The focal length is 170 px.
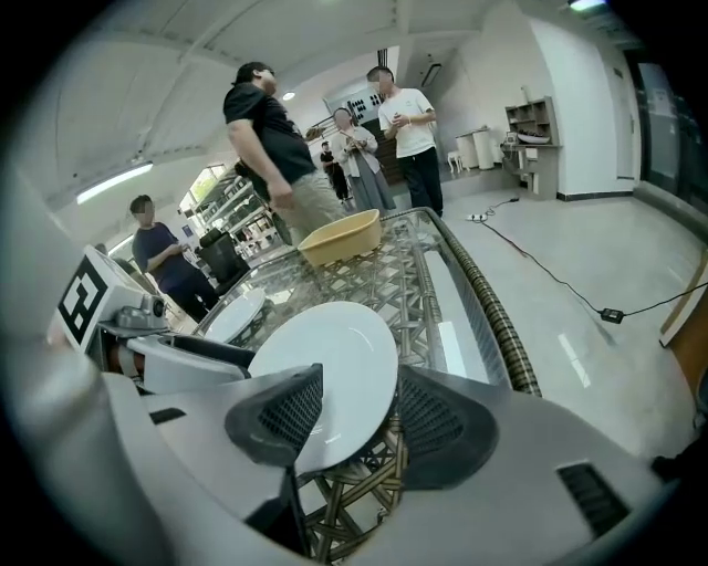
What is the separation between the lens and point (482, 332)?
0.11 m

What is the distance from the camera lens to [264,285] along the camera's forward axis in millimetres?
407

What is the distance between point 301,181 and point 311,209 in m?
0.15

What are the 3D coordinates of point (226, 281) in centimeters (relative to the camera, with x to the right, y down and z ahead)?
(-171.4, -4.5, 185.2)

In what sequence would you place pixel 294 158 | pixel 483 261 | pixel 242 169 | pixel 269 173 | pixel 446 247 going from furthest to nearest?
1. pixel 242 169
2. pixel 483 261
3. pixel 294 158
4. pixel 269 173
5. pixel 446 247

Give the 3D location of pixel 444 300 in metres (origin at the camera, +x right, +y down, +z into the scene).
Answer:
(0.088, 0.016, 0.158)

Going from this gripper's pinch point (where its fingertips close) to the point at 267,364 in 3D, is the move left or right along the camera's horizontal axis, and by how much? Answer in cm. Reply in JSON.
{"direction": "left", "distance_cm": 8.4}

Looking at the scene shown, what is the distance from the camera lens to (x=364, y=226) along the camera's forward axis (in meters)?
0.26

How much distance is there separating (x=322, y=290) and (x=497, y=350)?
0.793ft

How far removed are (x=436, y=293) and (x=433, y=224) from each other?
0.578ft

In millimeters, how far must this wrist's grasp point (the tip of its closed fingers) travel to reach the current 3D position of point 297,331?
69

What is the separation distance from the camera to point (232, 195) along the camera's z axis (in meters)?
2.25

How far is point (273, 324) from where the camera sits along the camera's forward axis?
0.823ft

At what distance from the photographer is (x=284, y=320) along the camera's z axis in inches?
9.79

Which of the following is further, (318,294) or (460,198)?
(460,198)

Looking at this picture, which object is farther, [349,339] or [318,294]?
[318,294]

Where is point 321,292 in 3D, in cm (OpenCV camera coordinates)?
(-5.9, 1.3, 26.8)

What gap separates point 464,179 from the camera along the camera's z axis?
213.2 cm

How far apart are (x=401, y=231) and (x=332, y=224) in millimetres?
165

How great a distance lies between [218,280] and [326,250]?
241.1 cm

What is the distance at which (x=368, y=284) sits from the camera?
234 millimetres

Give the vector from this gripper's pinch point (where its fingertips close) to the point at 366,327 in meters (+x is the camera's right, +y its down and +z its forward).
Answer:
(0.015, -0.018, 0.026)

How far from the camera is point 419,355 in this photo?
0.13 meters

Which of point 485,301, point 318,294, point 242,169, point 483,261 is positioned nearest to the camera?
point 485,301

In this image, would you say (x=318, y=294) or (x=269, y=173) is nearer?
(x=318, y=294)

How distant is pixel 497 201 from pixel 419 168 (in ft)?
4.20
